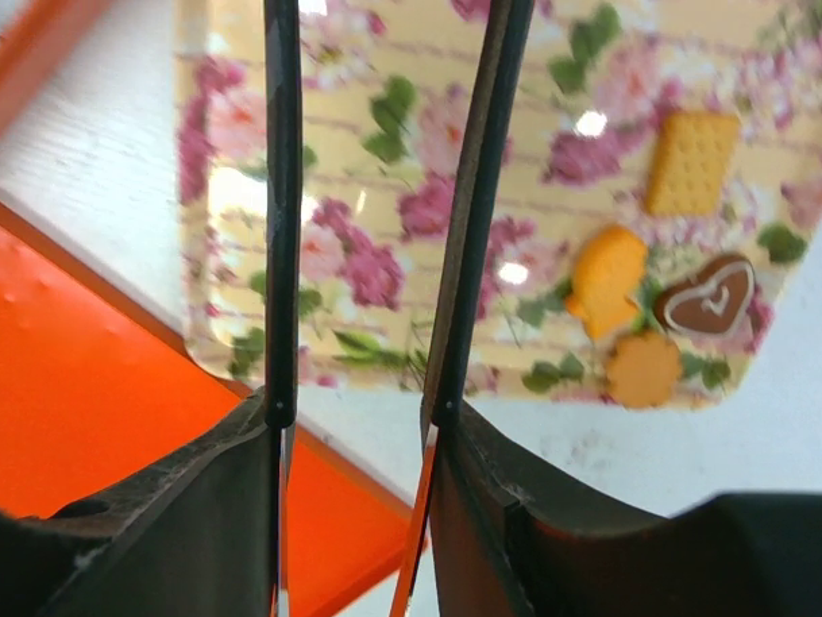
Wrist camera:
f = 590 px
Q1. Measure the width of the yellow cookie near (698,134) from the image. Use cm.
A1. About 3.4cm

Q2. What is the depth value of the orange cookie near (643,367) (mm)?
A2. About 308mm

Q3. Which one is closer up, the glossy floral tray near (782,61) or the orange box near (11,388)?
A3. The glossy floral tray

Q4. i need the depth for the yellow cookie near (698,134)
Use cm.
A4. About 25.6cm

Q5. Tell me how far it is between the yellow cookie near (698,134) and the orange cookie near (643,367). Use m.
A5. About 0.119m

